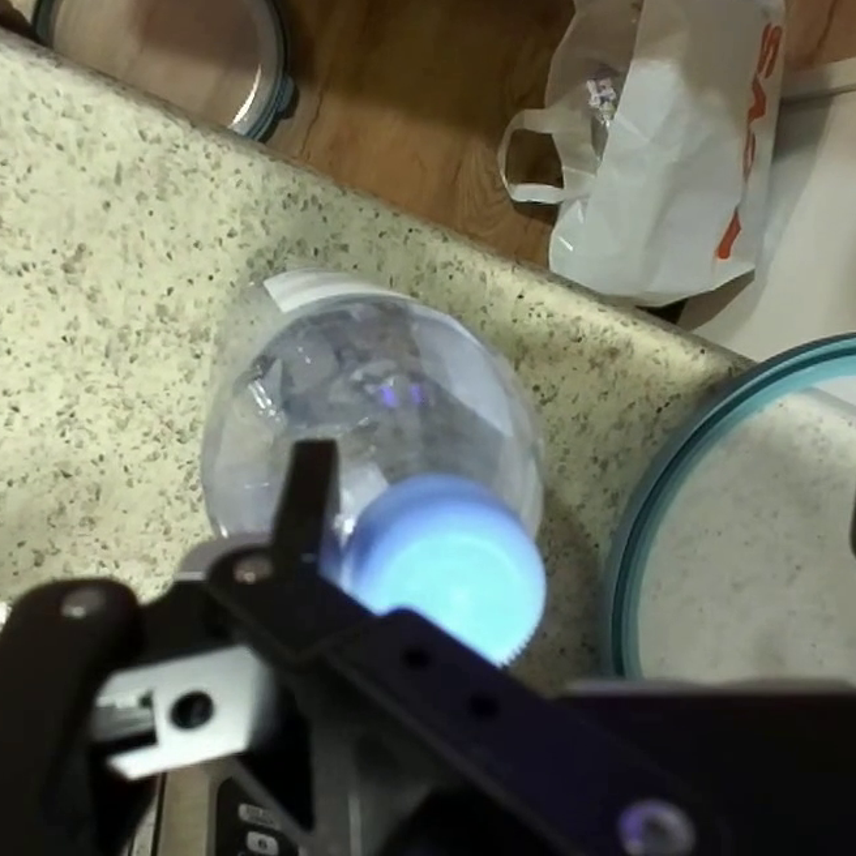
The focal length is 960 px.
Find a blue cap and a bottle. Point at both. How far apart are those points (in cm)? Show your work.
Blue cap: pixel (440, 551), depth ≈ 15.0 cm
Bottle: pixel (352, 368), depth ≈ 20.8 cm
Gap across the image ≈ 3.5 cm
Depth gap = 20.8 − 15.0 = 5.8 cm
Straight-line distance = √(gap across the image² + depth gap²) = √(3.5² + 5.8²) = 6.8 cm
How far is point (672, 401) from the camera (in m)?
0.43
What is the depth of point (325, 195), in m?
0.38
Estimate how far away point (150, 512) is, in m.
0.39
